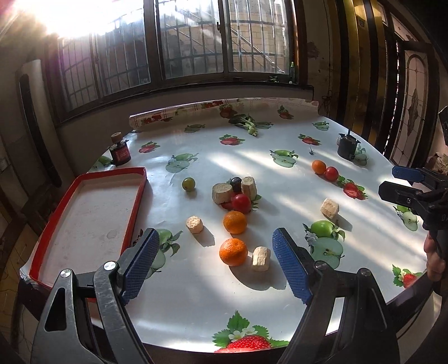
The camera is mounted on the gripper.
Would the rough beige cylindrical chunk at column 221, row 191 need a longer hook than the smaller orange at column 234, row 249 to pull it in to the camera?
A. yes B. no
A
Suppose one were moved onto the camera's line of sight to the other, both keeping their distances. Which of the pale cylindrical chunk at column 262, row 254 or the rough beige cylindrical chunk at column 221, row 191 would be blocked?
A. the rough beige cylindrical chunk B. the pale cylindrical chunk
A
